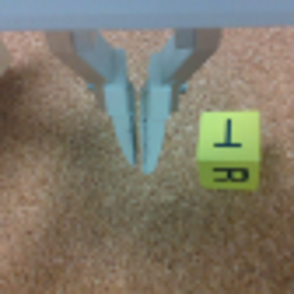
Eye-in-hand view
### Looking at this photo, what's the depth of the yellow block, in cm? Tell me briefly.
I'd estimate 20.2 centimeters.

### I'm curious how wide the yellow block is. [cm] Tell me briefly.
Close to 3.4 centimeters.

